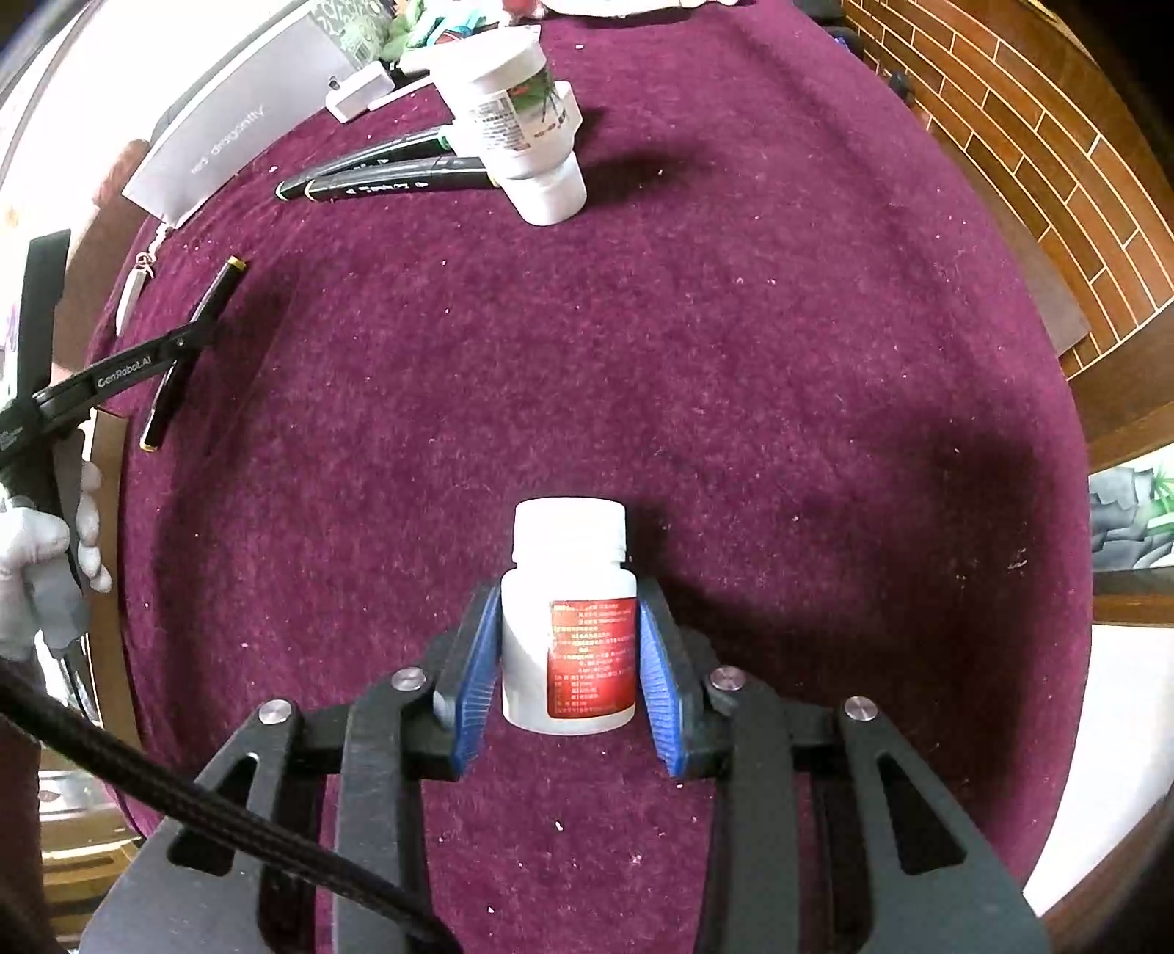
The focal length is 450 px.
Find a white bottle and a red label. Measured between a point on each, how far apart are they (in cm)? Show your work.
White bottle: pixel (569, 601), depth: about 10.1 cm
Red label: pixel (593, 650), depth: about 9.8 cm
Difference across the image: about 1.3 cm
Depth difference = 10.1 - 9.8 = 0.3 cm
Total distance = sqrt(difference across the image^2 + depth difference^2) = sqrt(1.3^2 + 0.3^2) = 1.3 cm
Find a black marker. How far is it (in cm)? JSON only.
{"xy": [450, 170], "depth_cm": 16.7}
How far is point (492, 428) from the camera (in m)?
0.149
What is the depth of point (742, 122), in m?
0.145
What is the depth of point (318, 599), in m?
0.159
